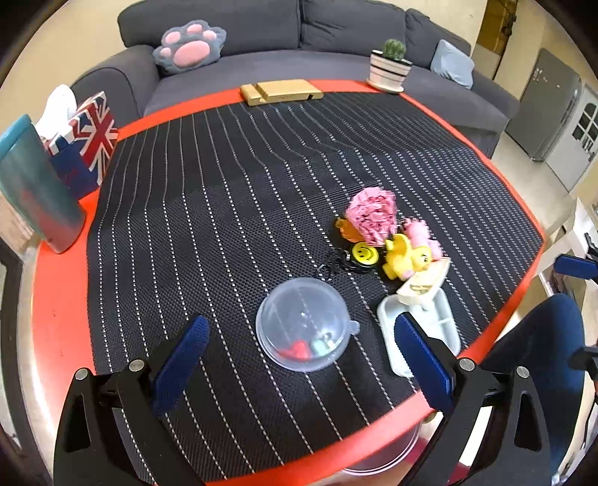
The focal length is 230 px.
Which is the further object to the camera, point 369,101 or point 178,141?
point 369,101

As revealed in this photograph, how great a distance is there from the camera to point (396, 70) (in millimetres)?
341

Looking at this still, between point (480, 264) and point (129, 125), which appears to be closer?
point (480, 264)

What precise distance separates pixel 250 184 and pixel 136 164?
0.564 feet

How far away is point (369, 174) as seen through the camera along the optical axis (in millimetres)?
223

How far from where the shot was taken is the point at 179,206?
18.1cm

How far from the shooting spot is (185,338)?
0.085 meters

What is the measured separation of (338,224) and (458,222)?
0.479ft

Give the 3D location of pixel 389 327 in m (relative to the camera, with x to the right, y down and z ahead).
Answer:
(0.058, 0.049, 0.138)

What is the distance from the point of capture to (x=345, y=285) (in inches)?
6.43

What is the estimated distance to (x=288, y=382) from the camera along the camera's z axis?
126 mm

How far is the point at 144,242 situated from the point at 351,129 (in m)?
0.284

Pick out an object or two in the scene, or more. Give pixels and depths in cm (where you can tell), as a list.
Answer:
- pink paper ball (370, 215): 14.7 cm
- clear domed lid (305, 323)
- pale compartment tray (445, 329): 14.0 cm

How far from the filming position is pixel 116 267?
15.3 cm

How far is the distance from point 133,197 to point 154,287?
11.8 cm

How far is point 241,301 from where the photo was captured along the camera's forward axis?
15.2 centimetres

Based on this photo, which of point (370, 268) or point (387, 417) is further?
point (370, 268)

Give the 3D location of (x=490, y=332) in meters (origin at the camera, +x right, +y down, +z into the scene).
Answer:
(0.171, 0.072, 0.146)
